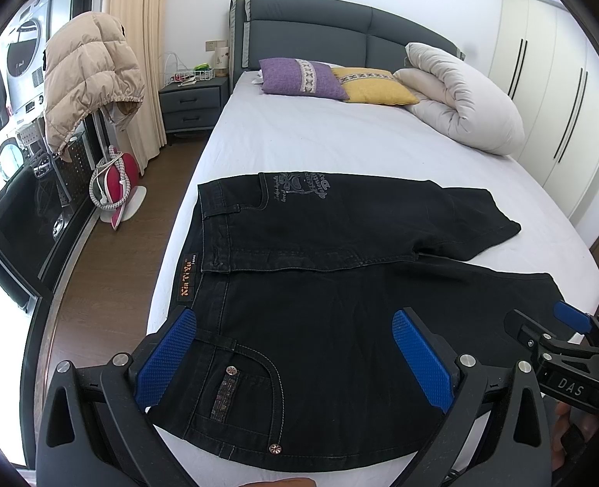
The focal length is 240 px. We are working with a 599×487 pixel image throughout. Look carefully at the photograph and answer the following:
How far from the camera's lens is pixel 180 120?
146.2 cm

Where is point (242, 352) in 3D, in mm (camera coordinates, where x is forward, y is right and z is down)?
(263, -68, 130)

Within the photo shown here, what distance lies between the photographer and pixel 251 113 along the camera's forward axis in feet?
2.764

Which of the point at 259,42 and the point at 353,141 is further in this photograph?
the point at 259,42

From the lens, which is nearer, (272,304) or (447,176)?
(272,304)

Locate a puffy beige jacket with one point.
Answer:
(88, 76)

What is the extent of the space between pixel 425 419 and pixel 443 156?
901 mm

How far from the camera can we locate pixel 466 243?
17.25 inches

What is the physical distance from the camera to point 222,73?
144.6 cm

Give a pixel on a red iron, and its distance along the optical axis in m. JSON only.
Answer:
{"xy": [116, 180], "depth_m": 1.039}

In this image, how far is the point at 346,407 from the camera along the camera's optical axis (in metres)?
0.233

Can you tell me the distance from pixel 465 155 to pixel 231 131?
99.6cm

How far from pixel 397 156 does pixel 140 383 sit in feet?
2.687

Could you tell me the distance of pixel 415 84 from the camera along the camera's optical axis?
1124mm

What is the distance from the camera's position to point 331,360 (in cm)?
27.0

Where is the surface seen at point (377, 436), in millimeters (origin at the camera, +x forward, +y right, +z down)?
(208, 94, 231)

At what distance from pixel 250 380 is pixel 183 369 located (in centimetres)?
8.1

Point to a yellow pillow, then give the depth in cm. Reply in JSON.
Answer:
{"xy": [372, 86], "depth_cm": 111.9}

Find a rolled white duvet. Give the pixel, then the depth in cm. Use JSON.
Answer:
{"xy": [464, 103], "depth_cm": 83.2}

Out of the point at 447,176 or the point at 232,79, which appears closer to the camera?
the point at 447,176

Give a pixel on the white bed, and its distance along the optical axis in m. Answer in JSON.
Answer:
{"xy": [321, 146], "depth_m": 0.677}

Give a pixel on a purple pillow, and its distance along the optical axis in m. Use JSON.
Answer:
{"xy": [301, 78], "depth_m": 1.038}

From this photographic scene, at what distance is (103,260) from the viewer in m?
1.005
